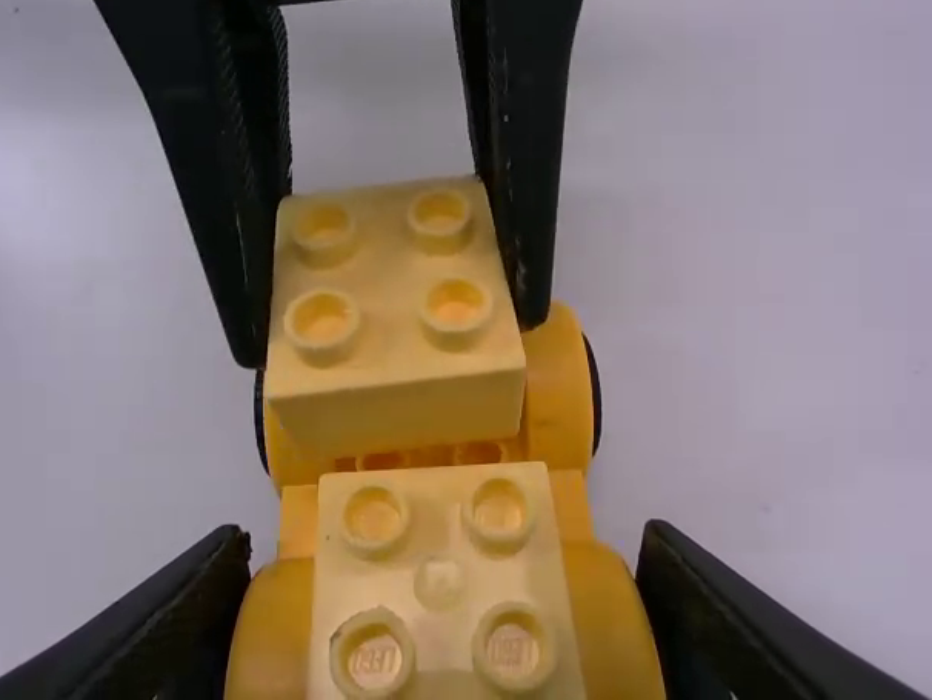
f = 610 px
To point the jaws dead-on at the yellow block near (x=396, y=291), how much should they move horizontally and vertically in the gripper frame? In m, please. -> 0.008 m left; 0.040 m up
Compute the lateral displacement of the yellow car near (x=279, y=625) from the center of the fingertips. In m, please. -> 0.021 m left
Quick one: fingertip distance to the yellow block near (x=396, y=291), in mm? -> 43 mm
